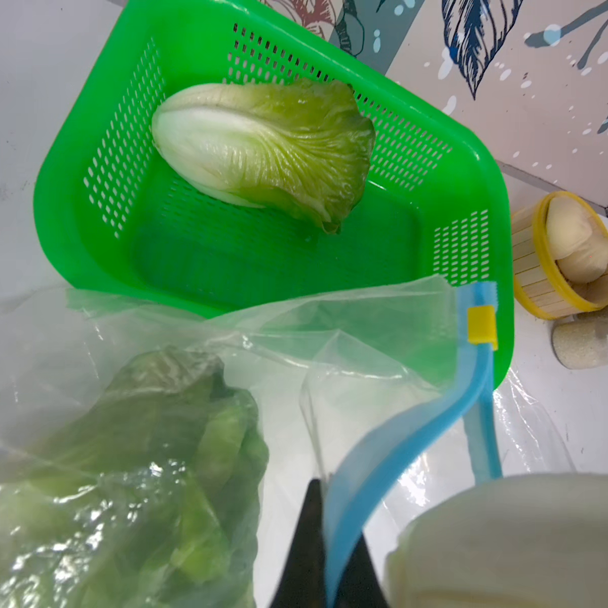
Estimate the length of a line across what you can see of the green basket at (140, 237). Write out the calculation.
Physical size ~ 38.9 cm
Edges: (65, 121), (509, 222)
Apparent size = sqrt((509 - 65)**2 + (222 - 121)**2) = 455 px
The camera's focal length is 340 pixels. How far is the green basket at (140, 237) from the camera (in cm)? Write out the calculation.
Depth = focal length * physical size / apparent size = 340 * 38.9 / 455 = 29.1 cm
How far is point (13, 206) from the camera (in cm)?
26.5
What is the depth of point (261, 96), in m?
0.281
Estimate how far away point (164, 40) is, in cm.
27.2
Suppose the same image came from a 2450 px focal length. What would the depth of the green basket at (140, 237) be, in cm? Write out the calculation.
Depth = focal length * physical size / apparent size = 2450 * 38.9 / 455 = 209.5 cm
